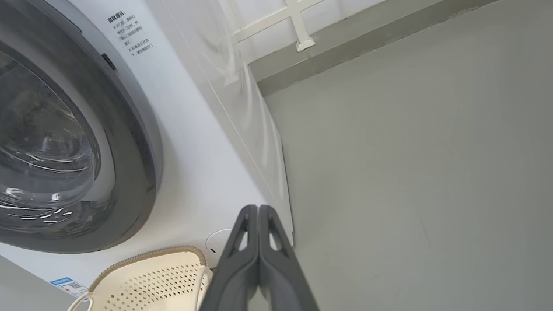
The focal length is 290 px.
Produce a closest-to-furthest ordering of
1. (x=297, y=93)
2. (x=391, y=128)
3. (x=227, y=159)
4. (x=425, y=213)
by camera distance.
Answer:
(x=227, y=159), (x=425, y=213), (x=391, y=128), (x=297, y=93)

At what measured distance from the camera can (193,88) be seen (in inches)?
13.55

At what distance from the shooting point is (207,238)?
1.707 ft

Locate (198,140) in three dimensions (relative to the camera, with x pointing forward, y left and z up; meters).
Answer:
(0.389, 0.109, 0.021)

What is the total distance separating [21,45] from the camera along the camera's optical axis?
26.2 cm

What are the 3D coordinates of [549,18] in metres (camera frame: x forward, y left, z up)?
(0.790, -0.714, 0.359)

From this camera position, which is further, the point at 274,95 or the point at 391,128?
the point at 274,95

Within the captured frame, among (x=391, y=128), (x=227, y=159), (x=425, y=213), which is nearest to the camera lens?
(x=227, y=159)

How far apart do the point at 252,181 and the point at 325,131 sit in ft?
1.39

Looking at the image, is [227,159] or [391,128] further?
[391,128]

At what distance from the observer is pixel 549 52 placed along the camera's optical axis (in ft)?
2.28

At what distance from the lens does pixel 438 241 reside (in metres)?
0.47

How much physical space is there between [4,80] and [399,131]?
2.418 feet

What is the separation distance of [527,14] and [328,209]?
811 mm

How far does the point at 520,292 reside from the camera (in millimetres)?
384

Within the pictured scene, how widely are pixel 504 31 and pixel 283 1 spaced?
2.185ft

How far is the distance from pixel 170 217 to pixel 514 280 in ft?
1.69

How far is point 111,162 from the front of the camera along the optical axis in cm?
35.5

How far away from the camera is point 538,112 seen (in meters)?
0.58

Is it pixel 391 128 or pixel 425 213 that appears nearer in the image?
pixel 425 213

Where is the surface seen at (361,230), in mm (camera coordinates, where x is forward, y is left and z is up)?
(541, -156, -139)

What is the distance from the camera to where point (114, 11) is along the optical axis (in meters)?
0.29

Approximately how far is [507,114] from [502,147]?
0.323ft
